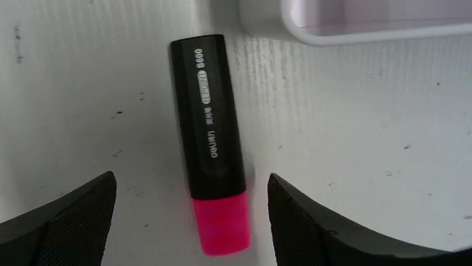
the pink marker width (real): 2.6cm.
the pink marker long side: 10.4cm.
